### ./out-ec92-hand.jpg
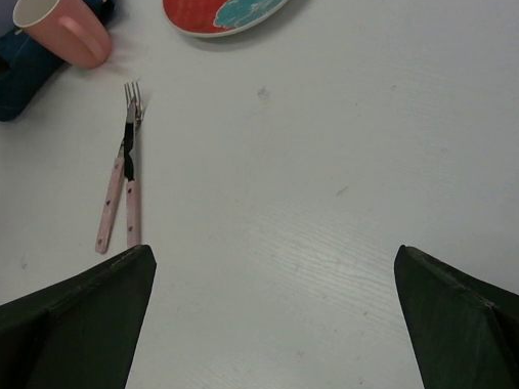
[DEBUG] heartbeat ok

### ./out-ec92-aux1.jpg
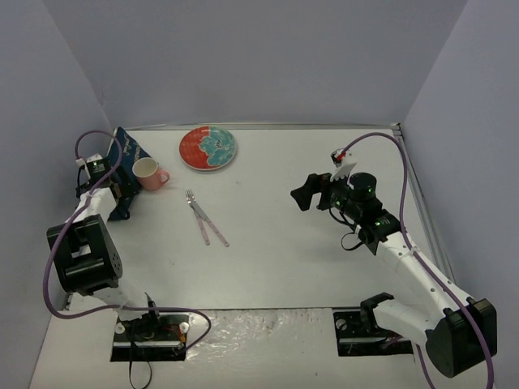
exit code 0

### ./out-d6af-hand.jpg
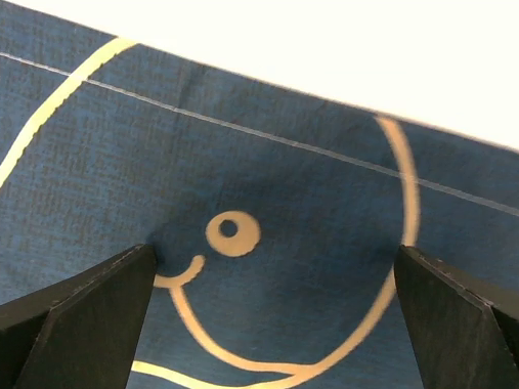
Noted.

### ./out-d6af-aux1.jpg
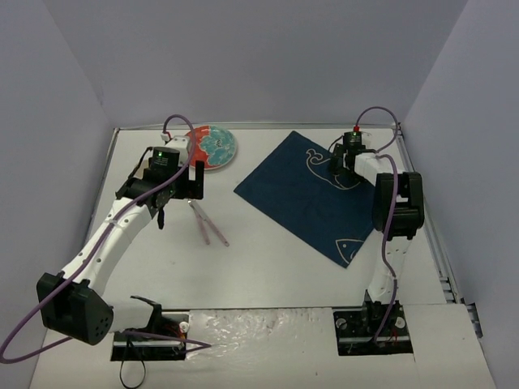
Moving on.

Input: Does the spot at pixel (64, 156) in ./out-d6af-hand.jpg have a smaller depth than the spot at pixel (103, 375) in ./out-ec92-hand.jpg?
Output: No.
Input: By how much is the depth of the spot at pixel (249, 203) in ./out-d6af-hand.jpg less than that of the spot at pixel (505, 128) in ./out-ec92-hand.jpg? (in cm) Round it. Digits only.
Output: 19
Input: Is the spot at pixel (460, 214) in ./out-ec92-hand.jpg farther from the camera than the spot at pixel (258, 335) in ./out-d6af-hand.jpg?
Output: Yes.
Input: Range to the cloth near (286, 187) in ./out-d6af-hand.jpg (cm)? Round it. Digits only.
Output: 15
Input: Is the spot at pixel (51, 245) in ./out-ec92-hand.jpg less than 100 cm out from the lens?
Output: Yes.
